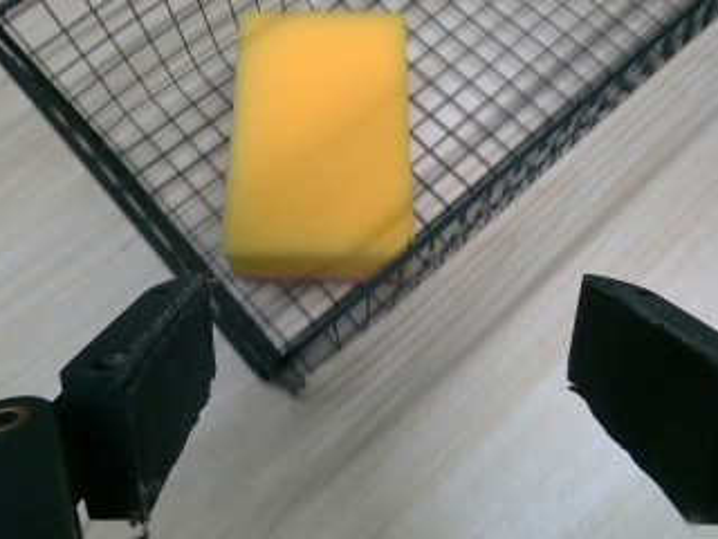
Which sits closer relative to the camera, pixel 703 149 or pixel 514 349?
pixel 514 349

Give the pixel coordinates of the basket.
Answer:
(546, 124)

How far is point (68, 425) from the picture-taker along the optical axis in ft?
0.206

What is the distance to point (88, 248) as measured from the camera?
207mm

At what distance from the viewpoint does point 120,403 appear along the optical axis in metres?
0.063

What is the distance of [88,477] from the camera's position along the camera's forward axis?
6.4 centimetres

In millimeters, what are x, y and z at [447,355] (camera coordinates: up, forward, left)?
(-34, 194, -35)

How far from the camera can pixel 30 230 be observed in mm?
209

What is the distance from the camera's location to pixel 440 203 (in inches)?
8.36

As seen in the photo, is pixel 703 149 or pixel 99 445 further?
pixel 703 149

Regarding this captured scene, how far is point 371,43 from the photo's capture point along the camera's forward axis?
0.198 metres

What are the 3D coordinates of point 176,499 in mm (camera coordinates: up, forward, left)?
(-86, 179, 68)

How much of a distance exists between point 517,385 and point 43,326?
7.61 inches

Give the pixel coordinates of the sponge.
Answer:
(321, 140)

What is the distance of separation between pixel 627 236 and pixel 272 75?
0.532ft

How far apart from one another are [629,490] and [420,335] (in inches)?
3.73

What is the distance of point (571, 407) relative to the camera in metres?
0.189

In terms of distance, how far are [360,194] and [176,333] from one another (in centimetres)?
11.2

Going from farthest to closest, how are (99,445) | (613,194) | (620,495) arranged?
1. (613,194)
2. (620,495)
3. (99,445)
